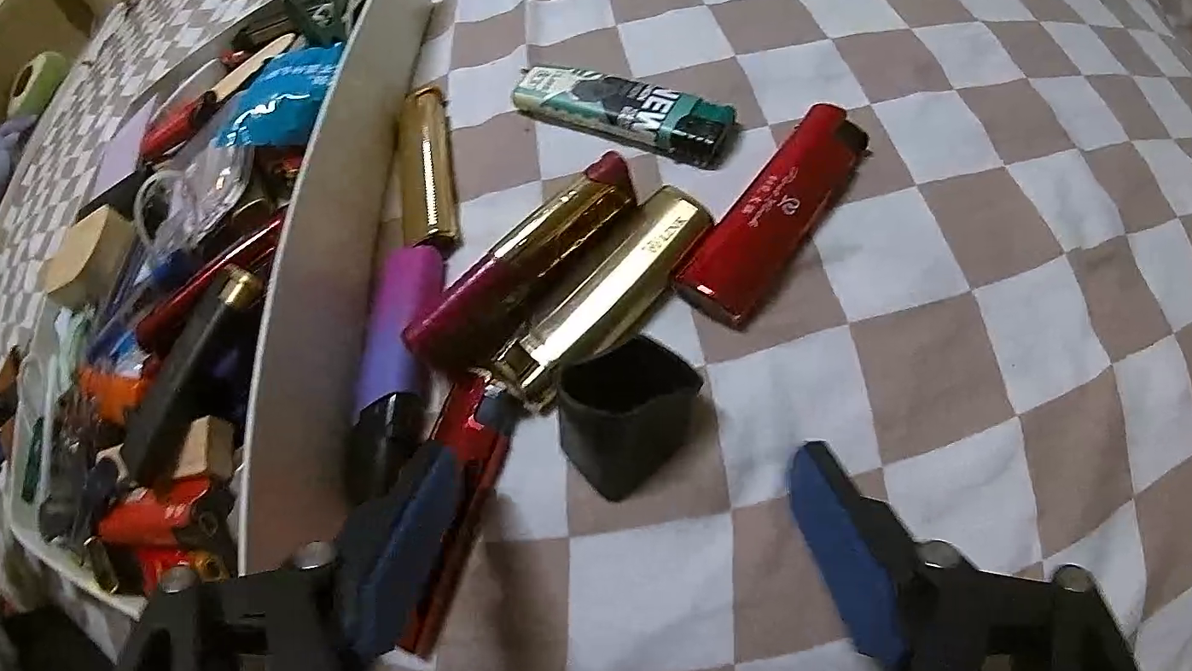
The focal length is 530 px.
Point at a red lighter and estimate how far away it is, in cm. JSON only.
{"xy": [776, 213], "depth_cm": 14.0}
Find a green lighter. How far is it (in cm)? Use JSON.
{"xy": [625, 116], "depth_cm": 16.7}
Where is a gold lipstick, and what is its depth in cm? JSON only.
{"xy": [612, 285], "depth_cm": 14.2}
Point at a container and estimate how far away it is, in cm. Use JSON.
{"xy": [313, 269], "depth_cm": 13.3}
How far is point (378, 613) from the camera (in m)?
0.065
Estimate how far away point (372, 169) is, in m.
0.172
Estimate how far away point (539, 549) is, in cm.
12.1
